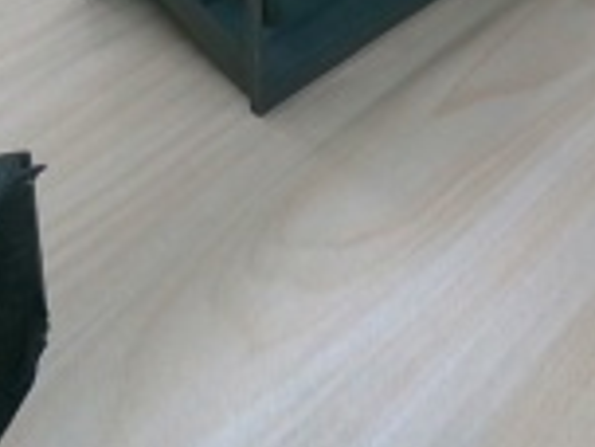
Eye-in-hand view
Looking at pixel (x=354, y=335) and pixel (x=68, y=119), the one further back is pixel (x=68, y=119).
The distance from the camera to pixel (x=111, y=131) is 25.8 centimetres.
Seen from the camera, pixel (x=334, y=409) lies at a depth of 20.2 centimetres.
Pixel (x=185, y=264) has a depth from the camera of 22.7 centimetres.
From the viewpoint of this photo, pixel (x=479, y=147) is 25.9 centimetres away.
